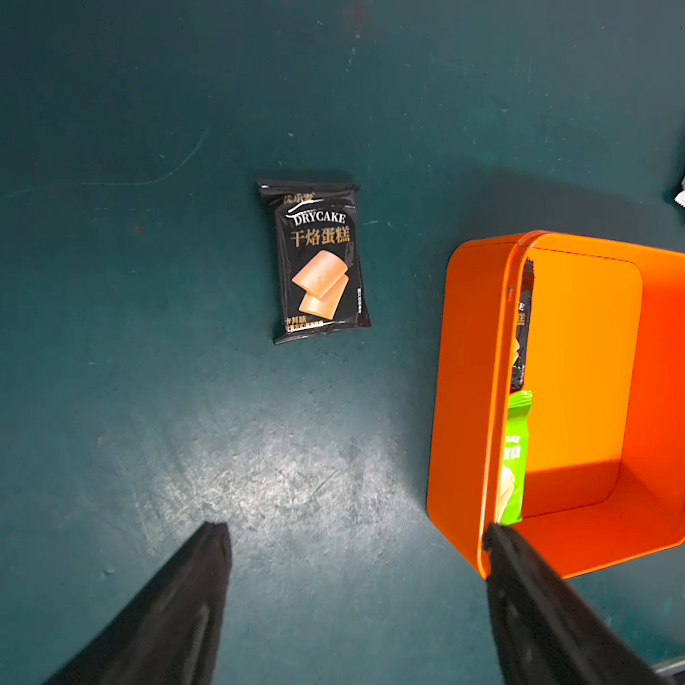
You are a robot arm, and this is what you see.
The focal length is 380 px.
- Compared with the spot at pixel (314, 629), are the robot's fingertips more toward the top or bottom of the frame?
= top
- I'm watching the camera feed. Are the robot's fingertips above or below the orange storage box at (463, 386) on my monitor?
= below
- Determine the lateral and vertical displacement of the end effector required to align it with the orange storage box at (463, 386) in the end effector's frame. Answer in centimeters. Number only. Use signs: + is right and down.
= 6, 3
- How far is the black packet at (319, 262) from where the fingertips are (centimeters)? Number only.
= 13
